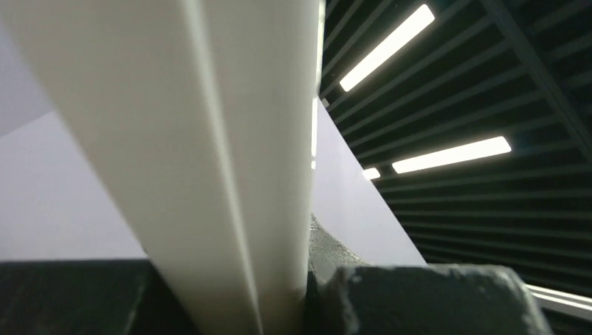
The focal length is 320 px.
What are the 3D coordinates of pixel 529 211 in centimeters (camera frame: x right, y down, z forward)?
(166.4, 31.7, 225.7)

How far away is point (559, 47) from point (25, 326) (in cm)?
210.2

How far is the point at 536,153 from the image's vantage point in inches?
76.31

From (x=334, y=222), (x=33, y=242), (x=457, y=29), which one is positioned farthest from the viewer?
(x=457, y=29)

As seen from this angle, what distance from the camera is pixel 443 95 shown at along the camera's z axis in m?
2.210

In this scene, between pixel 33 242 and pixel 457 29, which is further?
pixel 457 29

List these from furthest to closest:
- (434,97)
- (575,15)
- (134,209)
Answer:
(434,97), (575,15), (134,209)

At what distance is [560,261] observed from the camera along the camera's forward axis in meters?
2.293

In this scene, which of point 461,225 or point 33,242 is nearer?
point 33,242

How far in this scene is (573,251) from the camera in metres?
2.172

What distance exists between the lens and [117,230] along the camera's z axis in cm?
77.6

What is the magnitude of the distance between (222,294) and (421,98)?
253.6 centimetres

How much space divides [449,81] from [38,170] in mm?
2187

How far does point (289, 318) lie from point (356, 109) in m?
3.025

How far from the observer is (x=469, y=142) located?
90.12 inches

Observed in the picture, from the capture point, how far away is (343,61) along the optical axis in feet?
9.052

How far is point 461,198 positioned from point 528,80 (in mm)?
1220

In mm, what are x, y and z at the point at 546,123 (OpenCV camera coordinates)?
(1424, -253, 1807)

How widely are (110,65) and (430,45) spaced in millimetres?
2335

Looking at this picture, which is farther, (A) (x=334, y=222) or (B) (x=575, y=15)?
(B) (x=575, y=15)

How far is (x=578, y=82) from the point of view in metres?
1.559

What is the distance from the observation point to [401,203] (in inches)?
133.50

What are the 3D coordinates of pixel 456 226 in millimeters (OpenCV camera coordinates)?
(1480, 548, 2939)
